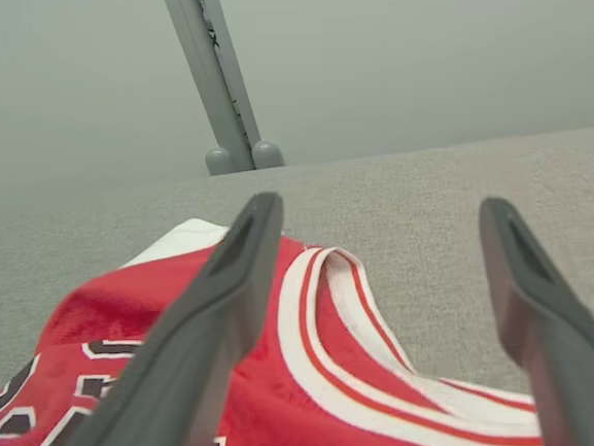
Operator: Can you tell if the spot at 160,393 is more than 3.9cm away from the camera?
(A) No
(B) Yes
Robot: (B)
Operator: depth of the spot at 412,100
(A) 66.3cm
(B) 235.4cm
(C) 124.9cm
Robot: (A)
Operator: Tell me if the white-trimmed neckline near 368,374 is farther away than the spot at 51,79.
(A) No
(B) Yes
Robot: (A)
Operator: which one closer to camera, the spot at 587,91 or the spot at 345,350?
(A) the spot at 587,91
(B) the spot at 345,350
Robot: (B)
